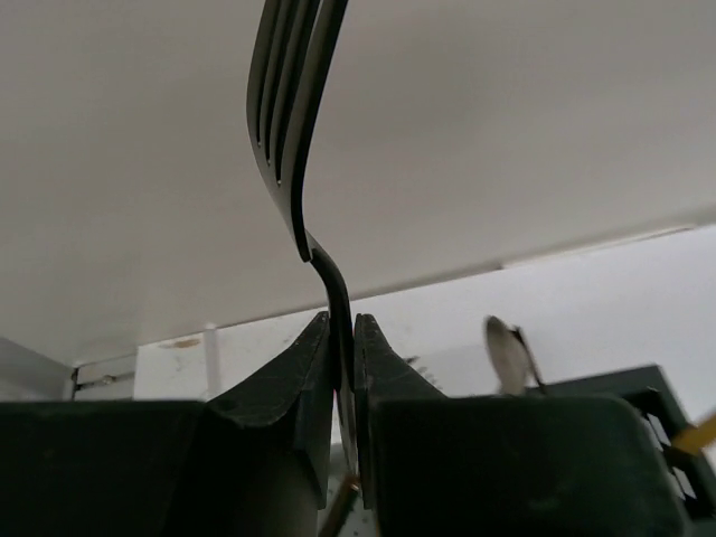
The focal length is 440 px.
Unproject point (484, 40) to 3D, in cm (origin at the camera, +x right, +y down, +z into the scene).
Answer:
(7.3, -13.8, 25.6)

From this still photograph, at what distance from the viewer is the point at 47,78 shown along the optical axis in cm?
22.6

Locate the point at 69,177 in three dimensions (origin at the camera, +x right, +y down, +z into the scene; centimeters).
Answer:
(-19.1, -6.4, 28.4)

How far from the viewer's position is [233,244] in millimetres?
377

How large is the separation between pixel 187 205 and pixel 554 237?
369 mm

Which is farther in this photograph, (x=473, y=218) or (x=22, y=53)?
(x=473, y=218)

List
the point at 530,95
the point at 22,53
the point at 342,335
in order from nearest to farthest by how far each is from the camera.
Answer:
the point at 342,335
the point at 22,53
the point at 530,95

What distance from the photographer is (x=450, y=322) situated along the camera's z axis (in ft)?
1.531

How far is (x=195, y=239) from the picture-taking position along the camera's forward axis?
36.3 cm

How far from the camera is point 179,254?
375 millimetres

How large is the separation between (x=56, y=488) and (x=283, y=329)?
0.463 meters

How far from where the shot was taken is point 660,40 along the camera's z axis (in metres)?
0.279

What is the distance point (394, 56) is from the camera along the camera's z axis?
0.254 meters

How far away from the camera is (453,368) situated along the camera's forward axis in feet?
1.446

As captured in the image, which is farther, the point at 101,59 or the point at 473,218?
the point at 473,218

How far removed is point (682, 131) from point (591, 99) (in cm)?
11.4

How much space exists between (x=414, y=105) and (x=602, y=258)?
31.9cm
